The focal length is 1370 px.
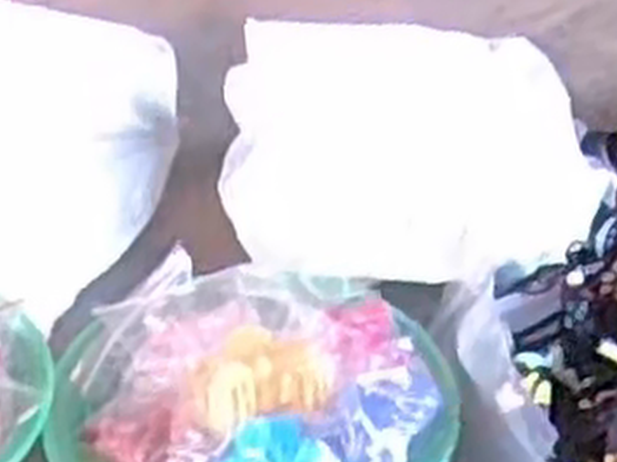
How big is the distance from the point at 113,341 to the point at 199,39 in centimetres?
67.2

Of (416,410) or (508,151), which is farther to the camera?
(508,151)

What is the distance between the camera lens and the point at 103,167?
3.505 ft

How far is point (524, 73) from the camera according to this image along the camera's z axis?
1.09m

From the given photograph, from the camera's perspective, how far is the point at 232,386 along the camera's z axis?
76.0 cm

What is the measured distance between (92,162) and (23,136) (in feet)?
0.18

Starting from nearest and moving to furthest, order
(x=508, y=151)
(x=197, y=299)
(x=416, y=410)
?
1. (x=416, y=410)
2. (x=197, y=299)
3. (x=508, y=151)

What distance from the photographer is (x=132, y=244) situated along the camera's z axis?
3.357 ft

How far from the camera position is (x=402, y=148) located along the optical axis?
1.05m

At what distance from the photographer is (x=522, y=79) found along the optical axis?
3.578ft

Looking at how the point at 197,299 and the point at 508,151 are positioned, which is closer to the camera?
the point at 197,299

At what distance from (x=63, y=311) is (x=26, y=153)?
15.8cm

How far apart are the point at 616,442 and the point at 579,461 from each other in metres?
0.03

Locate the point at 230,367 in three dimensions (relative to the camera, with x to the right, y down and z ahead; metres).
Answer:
(-0.043, 0.076, 0.764)

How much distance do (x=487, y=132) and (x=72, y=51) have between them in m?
0.34

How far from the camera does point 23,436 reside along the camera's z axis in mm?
782

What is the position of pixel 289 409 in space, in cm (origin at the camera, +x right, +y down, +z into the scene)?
(-1.1, 10.0, 76.6)

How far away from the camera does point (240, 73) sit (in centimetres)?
107.3

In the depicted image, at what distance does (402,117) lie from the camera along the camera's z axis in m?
1.07

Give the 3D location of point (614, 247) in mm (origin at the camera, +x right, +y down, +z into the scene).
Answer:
(199, 11, 883)

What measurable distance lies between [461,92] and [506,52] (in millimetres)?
53

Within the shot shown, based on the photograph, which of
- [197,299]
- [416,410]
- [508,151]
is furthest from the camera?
[508,151]
